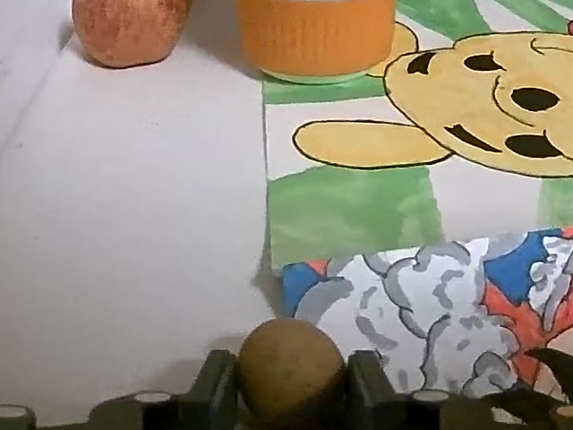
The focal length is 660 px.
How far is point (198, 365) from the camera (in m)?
0.18
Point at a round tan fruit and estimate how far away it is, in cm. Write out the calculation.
Pixel: (291, 366)
Edge pixels: (255, 419), (318, 329)
Apparent size = sqrt((318 - 255)**2 + (419 - 329)**2) = 110 px
Real size ~ 2.6 cm
Distance from the camera = focal length * real size / apparent size = 660 * 2.6 / 110 = 15.6 cm
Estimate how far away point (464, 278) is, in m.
0.20
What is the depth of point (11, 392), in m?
0.17
